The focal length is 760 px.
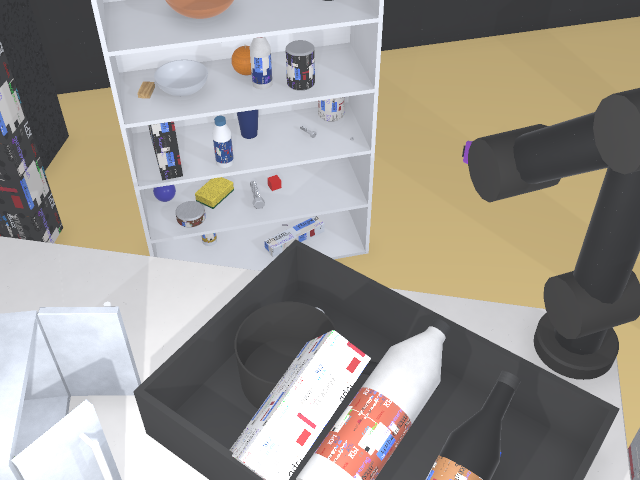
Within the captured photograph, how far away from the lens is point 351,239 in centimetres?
245.7

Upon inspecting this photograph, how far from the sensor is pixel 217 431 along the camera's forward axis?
1219 mm

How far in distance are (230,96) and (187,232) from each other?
443mm

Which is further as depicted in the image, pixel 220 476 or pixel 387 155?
pixel 387 155

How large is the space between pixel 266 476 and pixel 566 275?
0.588m

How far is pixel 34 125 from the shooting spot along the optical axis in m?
2.607

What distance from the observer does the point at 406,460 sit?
1182mm

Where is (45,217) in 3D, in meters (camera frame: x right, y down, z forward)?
(-0.864, -0.071, 2.382)

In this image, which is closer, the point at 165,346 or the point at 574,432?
the point at 574,432

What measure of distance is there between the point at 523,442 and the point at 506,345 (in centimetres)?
19.4

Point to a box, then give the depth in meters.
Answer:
[299,406], 0.985 meters

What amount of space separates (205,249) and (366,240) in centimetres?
51.6

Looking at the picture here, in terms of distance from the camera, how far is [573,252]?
2.429 meters

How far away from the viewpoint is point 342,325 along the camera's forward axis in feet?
4.502

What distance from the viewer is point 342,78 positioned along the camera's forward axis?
6.641 ft

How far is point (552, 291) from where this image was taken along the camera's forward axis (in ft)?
4.092

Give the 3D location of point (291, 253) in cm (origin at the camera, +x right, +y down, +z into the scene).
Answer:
(-5.1, 2.4, 134.9)

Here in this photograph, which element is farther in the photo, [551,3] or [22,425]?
[551,3]
